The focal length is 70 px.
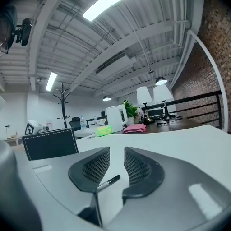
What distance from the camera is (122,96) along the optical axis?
5.32 metres

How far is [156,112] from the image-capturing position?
3.422 feet

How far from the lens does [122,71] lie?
10.402 ft

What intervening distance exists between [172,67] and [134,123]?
15.692 ft

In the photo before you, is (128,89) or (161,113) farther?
(128,89)

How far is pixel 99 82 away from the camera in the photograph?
12.306ft

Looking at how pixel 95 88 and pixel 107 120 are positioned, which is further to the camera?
pixel 95 88

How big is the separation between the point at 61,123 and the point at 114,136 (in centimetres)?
382.1

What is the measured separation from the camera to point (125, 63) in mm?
2140

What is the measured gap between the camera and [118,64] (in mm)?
2150

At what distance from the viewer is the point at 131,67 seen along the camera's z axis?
2.88m

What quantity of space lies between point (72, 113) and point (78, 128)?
1557mm

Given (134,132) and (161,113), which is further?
(161,113)

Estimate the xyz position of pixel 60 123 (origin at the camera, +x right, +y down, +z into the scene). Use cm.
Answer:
(-285.0, 41.9, 299.7)

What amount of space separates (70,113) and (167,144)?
4210mm

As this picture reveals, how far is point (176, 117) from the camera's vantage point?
1.906 feet

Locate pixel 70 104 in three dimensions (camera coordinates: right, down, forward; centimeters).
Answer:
(-257.4, -65.1, 348.3)
